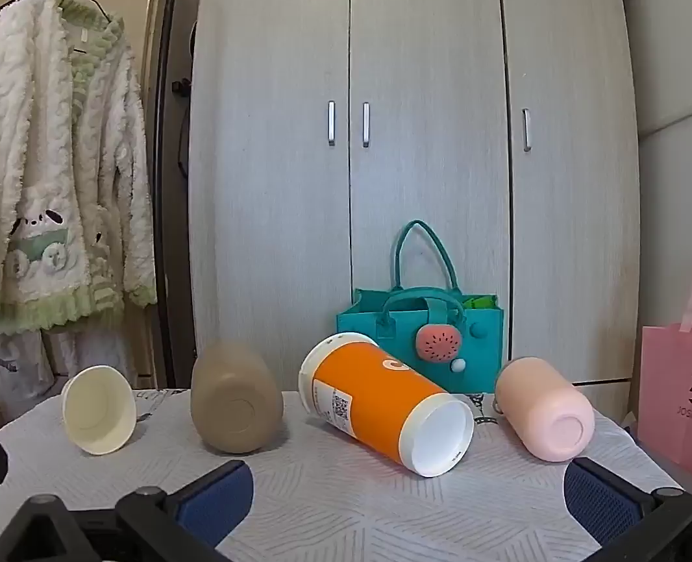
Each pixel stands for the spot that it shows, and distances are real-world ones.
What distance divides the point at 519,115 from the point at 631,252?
0.418 m

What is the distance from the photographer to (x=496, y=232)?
1.004m

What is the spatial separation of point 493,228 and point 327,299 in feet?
1.253

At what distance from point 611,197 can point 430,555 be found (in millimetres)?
1029

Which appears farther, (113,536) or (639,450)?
(639,450)

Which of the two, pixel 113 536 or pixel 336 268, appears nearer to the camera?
pixel 113 536

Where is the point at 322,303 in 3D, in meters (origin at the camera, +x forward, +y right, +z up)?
(1.013, -0.048, -0.046)

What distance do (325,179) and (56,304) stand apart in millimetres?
576

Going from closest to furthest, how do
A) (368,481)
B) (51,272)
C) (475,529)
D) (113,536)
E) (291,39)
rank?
(113,536) < (475,529) < (368,481) < (51,272) < (291,39)

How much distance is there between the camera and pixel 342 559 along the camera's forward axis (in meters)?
0.220

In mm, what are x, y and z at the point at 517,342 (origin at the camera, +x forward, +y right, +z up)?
(1022, 380, -131)

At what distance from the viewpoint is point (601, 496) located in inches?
3.67

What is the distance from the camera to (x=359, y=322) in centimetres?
82.1

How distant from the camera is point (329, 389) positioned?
14.48 inches

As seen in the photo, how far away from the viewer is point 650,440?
0.807 m

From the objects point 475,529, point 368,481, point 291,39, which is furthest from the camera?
point 291,39

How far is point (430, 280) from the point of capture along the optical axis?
99.9 cm

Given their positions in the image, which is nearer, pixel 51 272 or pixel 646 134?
pixel 51 272

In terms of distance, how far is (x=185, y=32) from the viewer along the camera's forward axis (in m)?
1.253

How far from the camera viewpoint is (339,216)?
1.001 metres

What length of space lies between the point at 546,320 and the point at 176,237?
91.0 cm

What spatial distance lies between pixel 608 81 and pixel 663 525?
3.951 ft

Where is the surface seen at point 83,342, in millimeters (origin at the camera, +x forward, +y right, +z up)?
(976, -597, -115)
